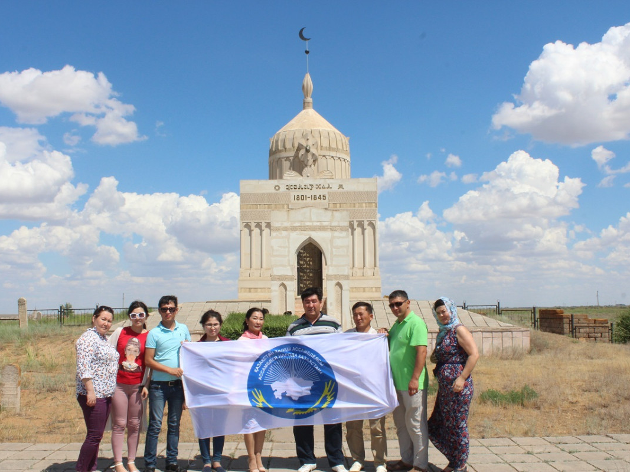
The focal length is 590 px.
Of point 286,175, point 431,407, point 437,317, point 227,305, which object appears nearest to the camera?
point 437,317

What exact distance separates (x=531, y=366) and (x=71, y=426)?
1048cm

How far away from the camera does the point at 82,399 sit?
561 centimetres

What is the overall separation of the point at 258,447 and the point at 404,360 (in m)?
1.71

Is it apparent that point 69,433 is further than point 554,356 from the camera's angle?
No

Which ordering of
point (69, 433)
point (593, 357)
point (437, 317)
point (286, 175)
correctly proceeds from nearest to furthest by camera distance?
point (437, 317) < point (69, 433) < point (593, 357) < point (286, 175)

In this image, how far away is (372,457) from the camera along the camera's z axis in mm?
6463

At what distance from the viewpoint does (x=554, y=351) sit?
56.9ft

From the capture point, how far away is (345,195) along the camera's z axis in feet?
90.4

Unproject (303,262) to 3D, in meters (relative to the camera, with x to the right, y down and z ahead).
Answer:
(-0.58, 1.34, 29.24)

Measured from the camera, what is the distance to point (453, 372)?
18.7 ft

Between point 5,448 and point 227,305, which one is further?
point 227,305

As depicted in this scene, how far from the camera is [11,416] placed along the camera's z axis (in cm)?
999

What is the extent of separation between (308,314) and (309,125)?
28.8m

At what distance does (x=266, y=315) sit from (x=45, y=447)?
9.40m

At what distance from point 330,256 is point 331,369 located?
38.2ft

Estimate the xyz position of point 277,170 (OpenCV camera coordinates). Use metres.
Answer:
(-2.13, -3.78, 33.72)

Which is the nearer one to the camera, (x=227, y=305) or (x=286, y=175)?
(x=227, y=305)

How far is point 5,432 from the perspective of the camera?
8503mm

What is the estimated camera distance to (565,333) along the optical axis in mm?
23475

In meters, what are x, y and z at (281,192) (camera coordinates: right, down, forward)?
(-1.55, -2.04, 27.52)

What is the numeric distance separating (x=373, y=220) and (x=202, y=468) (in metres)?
22.7

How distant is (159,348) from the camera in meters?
5.93
